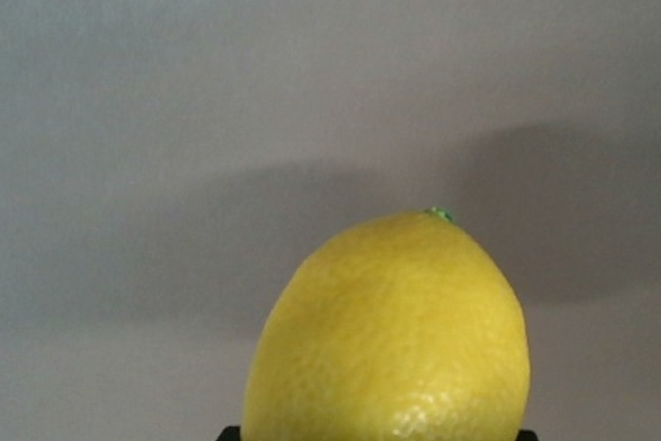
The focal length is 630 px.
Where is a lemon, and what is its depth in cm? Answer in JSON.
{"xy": [389, 381], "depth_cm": 12.8}
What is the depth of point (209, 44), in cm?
19.9
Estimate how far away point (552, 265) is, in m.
0.232
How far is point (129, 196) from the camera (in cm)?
22.4
